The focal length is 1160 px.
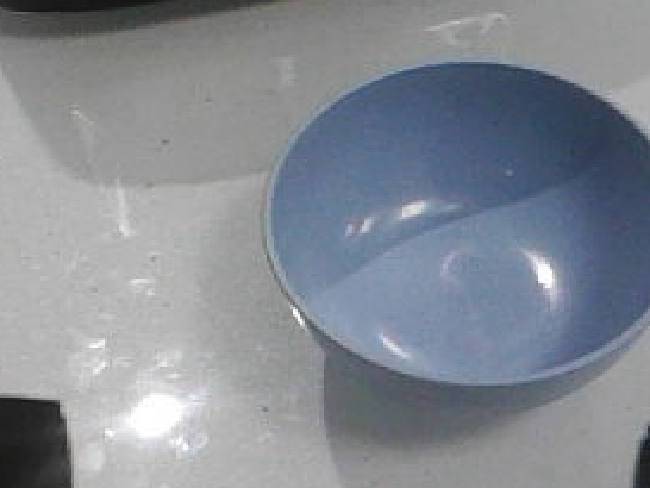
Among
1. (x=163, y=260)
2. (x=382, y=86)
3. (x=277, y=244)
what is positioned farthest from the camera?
(x=163, y=260)

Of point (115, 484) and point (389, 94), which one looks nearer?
point (115, 484)

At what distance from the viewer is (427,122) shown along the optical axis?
1.382 ft

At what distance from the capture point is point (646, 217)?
1.254ft

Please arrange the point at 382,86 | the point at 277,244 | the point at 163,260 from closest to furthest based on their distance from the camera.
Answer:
the point at 277,244 < the point at 382,86 < the point at 163,260

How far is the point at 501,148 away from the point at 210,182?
11.6 cm

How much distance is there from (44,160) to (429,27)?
0.173 metres

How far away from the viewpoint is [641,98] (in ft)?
1.552

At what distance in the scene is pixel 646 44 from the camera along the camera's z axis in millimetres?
492

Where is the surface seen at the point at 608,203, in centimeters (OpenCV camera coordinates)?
(9.9, -1.4, 40.3)

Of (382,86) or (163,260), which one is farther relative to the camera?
(163,260)

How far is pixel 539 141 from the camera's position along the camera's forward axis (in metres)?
0.419

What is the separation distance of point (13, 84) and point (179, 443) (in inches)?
7.57

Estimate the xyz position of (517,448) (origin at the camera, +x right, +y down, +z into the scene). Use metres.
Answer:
(0.063, 0.067, 0.382)

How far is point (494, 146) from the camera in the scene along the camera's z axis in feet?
1.394

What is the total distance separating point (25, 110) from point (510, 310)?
221 mm

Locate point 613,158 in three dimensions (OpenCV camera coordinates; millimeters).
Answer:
(99, -30, 399)

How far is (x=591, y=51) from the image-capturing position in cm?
49.1

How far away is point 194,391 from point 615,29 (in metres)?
0.242

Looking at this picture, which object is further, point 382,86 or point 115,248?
point 115,248

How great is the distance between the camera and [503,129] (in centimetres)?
42.2

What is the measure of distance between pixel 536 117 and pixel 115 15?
20.8cm

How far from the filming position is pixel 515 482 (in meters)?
0.375
